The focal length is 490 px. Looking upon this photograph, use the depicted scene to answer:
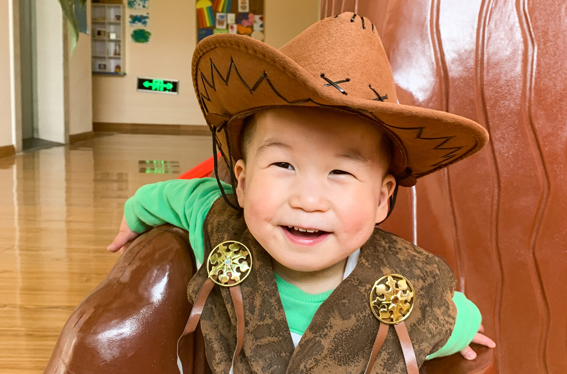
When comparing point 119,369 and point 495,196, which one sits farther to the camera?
point 495,196

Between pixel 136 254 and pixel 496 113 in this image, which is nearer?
pixel 136 254

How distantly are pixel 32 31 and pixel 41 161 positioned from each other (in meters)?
1.89

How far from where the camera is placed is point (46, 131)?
5.27 metres

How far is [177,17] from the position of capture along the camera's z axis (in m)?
6.74

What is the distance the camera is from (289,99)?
0.56 m

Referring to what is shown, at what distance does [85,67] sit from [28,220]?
4160 millimetres

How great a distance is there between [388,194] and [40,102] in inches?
208

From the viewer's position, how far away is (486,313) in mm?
929

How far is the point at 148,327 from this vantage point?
2.31ft

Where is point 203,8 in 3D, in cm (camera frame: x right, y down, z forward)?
(-111, -246, 677)

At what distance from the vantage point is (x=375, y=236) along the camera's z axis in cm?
76

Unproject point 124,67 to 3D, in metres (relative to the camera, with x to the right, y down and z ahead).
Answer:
(-2.19, -1.64, 6.77)

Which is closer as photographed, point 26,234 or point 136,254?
point 136,254

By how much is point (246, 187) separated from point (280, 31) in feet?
21.5

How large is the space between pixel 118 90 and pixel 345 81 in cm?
682

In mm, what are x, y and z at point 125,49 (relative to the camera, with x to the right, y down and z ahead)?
(-2172, -1891, 6762)

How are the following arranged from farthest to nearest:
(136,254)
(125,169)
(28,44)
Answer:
(28,44)
(125,169)
(136,254)

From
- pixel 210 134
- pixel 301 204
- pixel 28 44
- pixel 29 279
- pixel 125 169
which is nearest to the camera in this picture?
pixel 301 204

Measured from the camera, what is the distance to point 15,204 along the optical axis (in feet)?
7.70

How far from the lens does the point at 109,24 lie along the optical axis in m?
6.65

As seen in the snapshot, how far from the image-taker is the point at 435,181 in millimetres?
939

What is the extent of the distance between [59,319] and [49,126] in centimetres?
455
